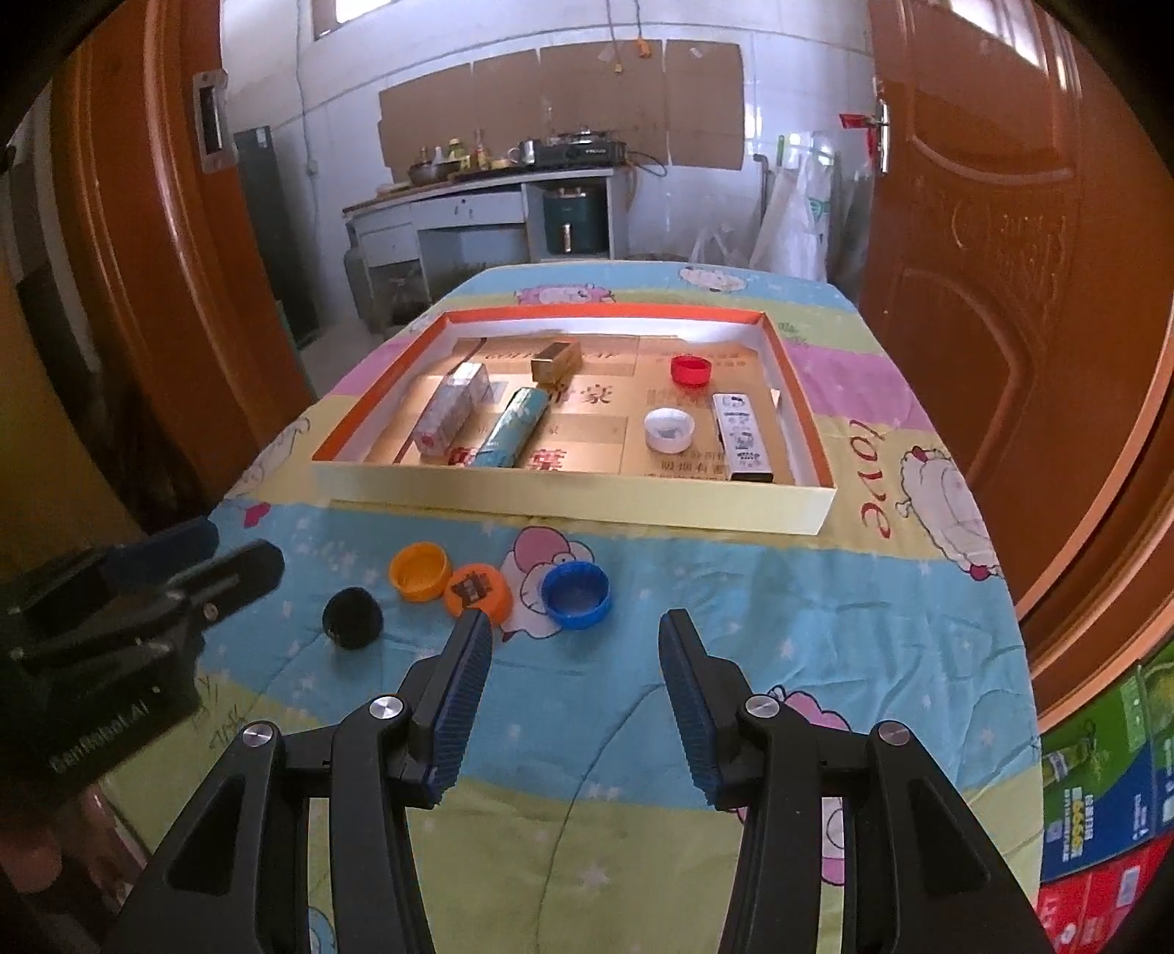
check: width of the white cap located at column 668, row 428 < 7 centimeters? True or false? true
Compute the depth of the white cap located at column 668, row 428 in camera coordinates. 26.6 centimeters
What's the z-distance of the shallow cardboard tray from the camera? 22.9 centimeters
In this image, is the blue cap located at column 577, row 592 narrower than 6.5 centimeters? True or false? true
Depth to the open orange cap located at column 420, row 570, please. 21.4 centimeters
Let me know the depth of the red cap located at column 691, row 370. 30.3 centimeters
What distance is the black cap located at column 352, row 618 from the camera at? 19.1 centimeters
